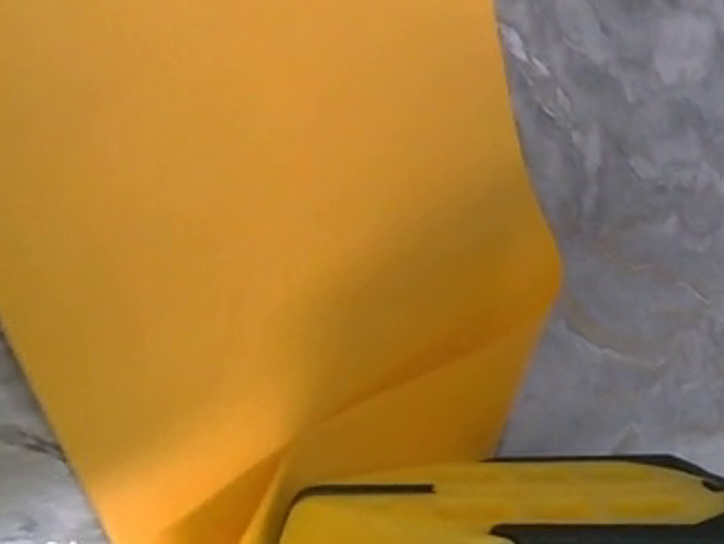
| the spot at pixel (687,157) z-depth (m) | 0.198 |
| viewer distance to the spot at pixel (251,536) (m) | 0.129 |
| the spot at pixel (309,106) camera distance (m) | 0.127 |
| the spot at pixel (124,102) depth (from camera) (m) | 0.108 |
